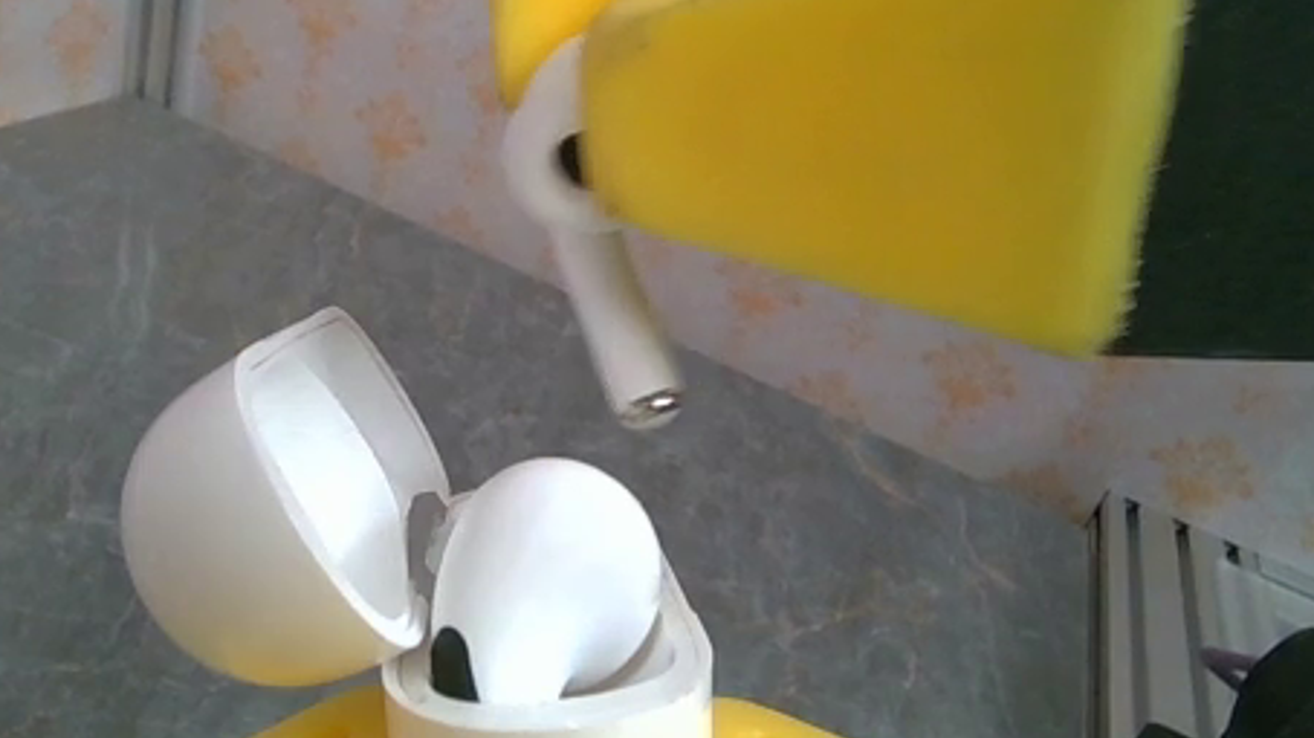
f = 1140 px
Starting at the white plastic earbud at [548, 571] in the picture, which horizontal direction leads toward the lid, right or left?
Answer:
left
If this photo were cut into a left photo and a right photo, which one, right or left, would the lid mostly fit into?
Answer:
left
